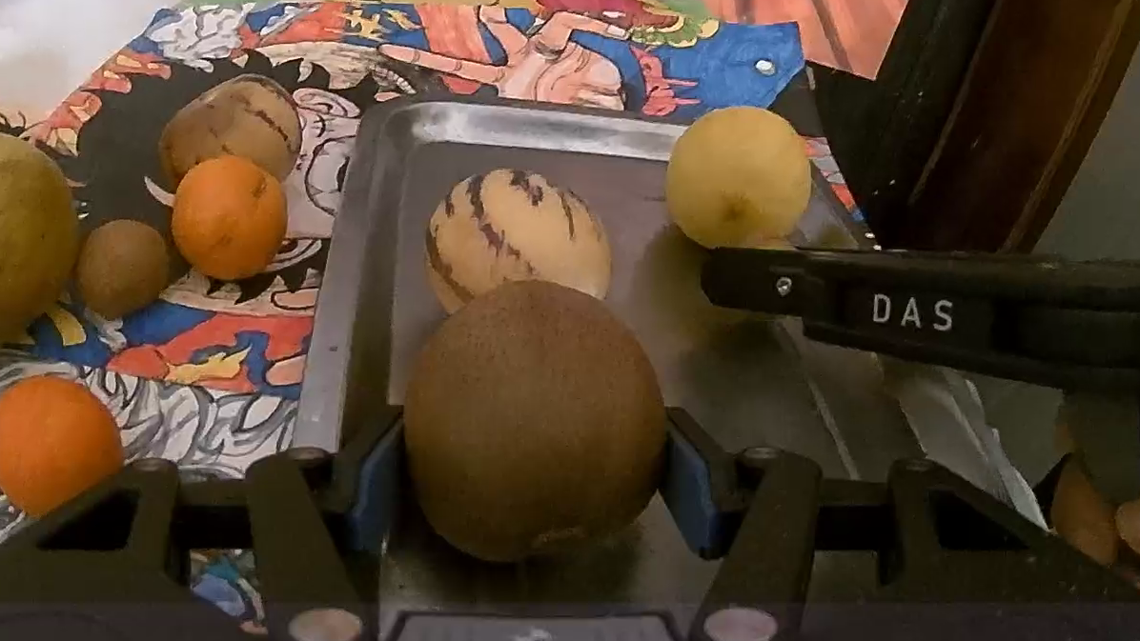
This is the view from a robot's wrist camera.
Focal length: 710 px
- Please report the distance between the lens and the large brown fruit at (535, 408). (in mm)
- Approx. 122 millimeters
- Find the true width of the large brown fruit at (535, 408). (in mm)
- Approx. 49 millimeters
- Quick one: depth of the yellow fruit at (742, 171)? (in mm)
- Approx. 236 millimeters
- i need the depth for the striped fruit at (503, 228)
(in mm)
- Approx. 179 millimeters
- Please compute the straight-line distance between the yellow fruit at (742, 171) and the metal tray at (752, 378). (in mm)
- Approx. 71 millimeters
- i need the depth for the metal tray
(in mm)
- Approx. 214 millimeters
